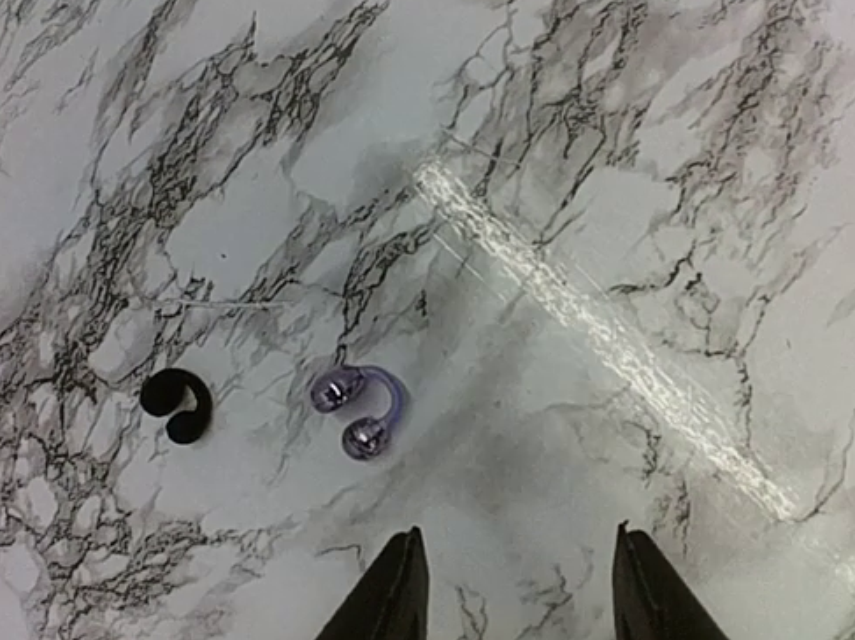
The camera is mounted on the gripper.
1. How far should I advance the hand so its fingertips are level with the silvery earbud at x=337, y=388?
7.4cm
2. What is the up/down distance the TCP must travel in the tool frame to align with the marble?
up: 4.4cm
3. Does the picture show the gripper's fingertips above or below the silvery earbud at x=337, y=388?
below
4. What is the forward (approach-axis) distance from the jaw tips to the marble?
12.5cm
